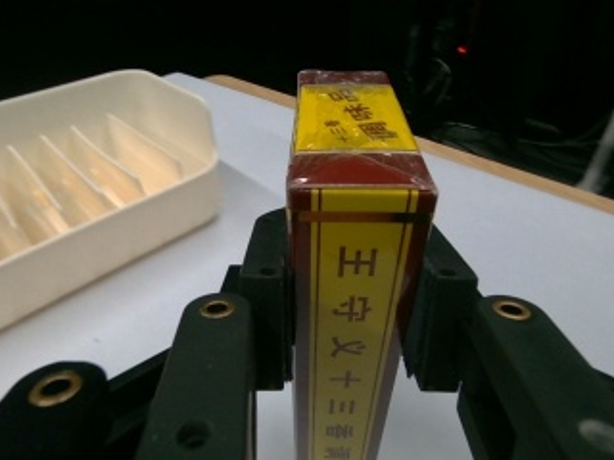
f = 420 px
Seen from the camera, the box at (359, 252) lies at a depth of 7.8cm.
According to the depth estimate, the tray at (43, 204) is 34.0cm from the camera.
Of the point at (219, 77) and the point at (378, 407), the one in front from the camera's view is the point at (378, 407).
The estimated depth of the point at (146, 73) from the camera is 35.2cm.
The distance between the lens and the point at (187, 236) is 32.3cm.
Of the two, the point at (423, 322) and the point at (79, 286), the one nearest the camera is the point at (423, 322).
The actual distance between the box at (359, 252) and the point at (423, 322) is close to 1.9cm.
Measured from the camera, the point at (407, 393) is 21.6cm away.
